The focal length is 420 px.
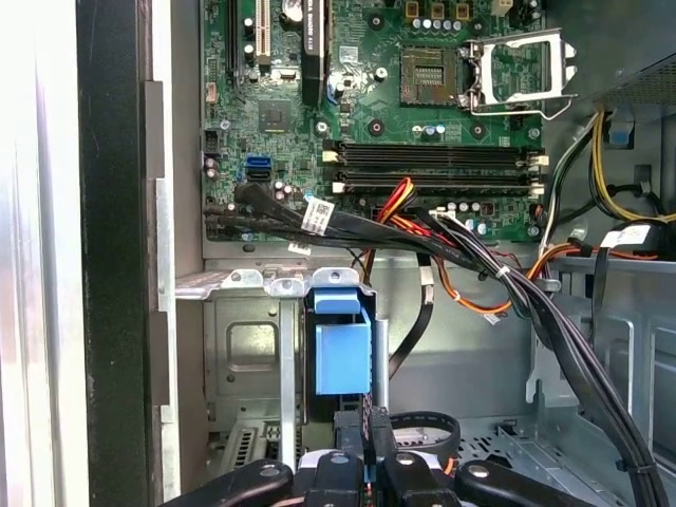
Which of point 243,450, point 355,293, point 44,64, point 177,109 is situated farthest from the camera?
point 44,64

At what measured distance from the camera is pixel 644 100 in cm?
27.6

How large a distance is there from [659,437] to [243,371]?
251 millimetres

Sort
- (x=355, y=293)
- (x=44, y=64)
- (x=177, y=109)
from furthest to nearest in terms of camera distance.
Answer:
1. (x=44, y=64)
2. (x=177, y=109)
3. (x=355, y=293)

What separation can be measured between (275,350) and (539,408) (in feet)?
0.678

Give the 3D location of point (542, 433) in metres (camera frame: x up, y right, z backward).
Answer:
(-0.133, 0.156, -0.313)

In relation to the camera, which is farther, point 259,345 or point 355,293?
point 259,345

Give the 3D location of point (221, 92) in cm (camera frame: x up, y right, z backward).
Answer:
(11.3, -7.8, -28.4)

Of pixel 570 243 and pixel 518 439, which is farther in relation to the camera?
pixel 518 439

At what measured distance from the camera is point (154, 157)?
137 mm

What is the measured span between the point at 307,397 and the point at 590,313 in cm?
18.2

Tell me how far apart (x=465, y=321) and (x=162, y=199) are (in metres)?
0.253

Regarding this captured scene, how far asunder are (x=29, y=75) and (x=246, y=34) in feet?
0.504

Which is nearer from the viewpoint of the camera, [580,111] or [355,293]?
[355,293]

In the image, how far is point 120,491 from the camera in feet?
0.441

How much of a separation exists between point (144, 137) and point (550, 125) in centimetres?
29.8

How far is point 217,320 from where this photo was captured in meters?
0.302

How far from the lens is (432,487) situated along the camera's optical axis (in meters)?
0.094

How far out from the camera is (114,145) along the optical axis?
0.130 m

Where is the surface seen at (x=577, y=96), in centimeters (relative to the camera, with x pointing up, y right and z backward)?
(10.9, 16.2, -27.9)

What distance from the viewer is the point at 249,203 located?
0.792 feet

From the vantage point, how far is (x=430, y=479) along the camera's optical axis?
0.099 meters

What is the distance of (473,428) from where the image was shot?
0.323 m
